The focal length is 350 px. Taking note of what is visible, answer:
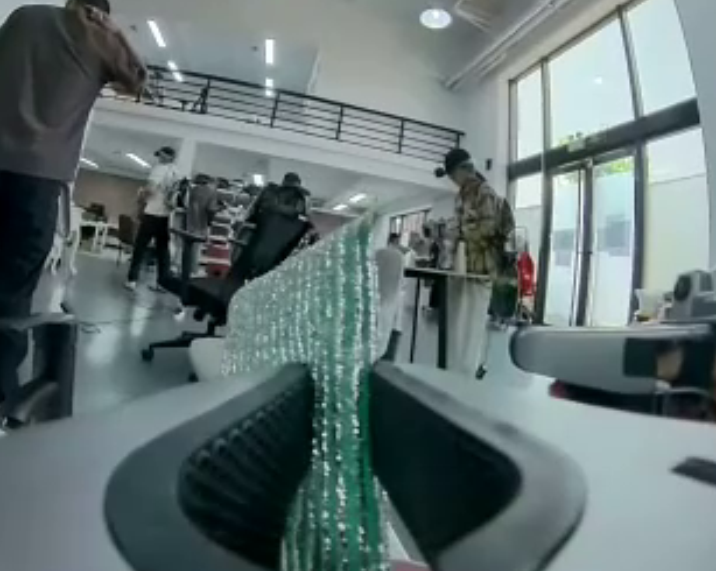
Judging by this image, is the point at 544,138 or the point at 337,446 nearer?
the point at 337,446

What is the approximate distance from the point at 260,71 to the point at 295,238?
514.6 cm

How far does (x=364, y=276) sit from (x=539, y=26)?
6138mm

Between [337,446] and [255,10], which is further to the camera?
[255,10]

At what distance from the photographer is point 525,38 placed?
4401 mm

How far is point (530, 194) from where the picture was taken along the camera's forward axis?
5.073 m

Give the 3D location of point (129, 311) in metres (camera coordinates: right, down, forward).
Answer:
(-1.844, 0.288, 2.596)

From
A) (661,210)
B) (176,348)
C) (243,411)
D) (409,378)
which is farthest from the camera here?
(661,210)

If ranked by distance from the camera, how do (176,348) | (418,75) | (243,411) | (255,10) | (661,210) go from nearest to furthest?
(243,411) → (176,348) → (661,210) → (255,10) → (418,75)

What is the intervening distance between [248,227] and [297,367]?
5.605 ft

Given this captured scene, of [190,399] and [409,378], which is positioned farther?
[409,378]

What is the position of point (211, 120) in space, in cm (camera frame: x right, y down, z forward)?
(-252.9, -274.0, 518.3)

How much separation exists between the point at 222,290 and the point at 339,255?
175.6cm

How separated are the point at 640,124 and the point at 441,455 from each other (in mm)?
4766

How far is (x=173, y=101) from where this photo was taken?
516.2 cm

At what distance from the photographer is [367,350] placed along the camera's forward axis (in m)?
0.113

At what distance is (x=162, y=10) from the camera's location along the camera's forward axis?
4228 mm

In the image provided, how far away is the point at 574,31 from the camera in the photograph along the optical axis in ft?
12.087

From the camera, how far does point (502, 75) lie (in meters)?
5.355

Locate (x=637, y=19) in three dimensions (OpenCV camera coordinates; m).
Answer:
(3.555, -2.964, 2.841)

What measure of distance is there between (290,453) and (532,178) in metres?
5.881

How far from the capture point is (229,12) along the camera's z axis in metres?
4.514

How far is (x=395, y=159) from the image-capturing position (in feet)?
19.917
